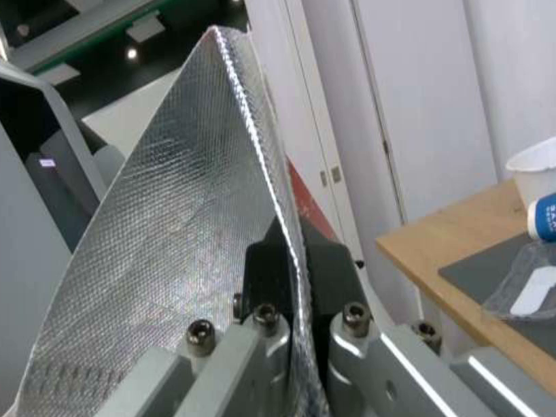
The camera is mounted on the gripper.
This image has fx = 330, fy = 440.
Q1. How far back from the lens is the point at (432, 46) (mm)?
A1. 1261 mm.

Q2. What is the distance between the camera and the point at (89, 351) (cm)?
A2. 15.8 cm.

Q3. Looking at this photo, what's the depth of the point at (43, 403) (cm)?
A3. 15.1 cm.

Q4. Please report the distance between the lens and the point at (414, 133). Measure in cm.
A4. 129.3 cm.

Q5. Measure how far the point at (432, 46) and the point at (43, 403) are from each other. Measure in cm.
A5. 140.8 cm.

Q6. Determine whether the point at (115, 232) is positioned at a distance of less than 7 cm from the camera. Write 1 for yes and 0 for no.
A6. 0

